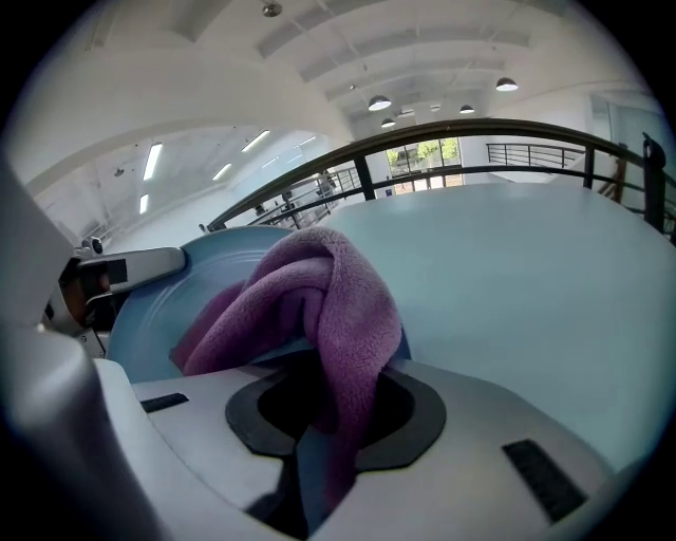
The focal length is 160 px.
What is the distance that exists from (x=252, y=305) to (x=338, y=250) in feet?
0.196

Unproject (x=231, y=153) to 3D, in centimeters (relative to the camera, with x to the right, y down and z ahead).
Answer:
(-337.9, -371.3, 371.1)

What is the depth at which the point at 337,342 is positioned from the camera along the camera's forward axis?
0.075 metres

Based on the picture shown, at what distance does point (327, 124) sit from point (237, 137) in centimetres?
266.4

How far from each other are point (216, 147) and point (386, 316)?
19.787 ft

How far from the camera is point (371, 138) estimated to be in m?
0.607

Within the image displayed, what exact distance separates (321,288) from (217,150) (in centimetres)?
610.8

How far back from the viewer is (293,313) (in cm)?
9.3

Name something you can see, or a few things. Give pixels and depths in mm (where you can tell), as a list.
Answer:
- cloth [316, 301]: 86 mm
- plate [160, 318]

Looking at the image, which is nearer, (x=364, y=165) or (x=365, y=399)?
(x=365, y=399)

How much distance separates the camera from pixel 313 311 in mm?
87

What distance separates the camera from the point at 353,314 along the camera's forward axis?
0.079 meters

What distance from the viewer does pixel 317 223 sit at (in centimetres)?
346.1

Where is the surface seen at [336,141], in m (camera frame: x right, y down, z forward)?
(-0.115, -4.442, 4.477)

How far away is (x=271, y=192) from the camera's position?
3.139 feet

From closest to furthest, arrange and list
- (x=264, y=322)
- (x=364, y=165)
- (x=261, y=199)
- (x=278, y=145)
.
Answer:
(x=264, y=322) < (x=364, y=165) < (x=261, y=199) < (x=278, y=145)

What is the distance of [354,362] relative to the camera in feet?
0.237

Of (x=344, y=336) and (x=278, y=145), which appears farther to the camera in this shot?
(x=278, y=145)
